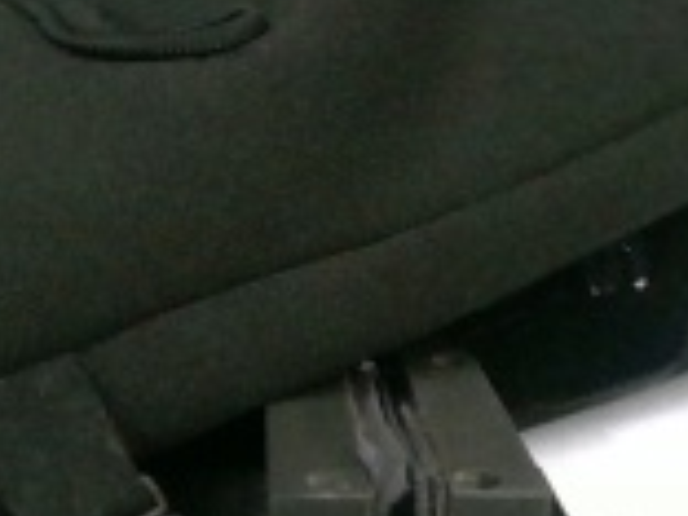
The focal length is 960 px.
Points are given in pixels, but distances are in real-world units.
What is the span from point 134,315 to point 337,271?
0.062 feet

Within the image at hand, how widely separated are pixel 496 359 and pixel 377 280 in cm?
2.7

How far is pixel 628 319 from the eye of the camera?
4.29 inches

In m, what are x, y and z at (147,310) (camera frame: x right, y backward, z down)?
(-0.018, -0.087, 0.005)

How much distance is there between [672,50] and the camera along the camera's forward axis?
0.321ft

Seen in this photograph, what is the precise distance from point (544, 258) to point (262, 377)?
0.096 feet

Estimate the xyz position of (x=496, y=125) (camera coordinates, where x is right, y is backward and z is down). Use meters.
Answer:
(0.014, -0.094, -0.012)

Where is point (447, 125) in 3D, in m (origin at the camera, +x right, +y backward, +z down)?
(0.010, -0.094, -0.012)

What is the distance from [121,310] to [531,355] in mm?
49

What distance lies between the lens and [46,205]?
3.49 inches

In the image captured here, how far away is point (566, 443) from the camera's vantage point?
0.116 m

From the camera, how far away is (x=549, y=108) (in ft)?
0.312

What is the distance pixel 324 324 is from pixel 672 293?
0.042m

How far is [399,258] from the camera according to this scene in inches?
3.54

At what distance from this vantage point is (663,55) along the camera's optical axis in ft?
0.321

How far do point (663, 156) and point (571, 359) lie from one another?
0.087 ft

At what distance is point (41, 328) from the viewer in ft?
0.278

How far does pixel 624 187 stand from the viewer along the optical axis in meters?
0.095
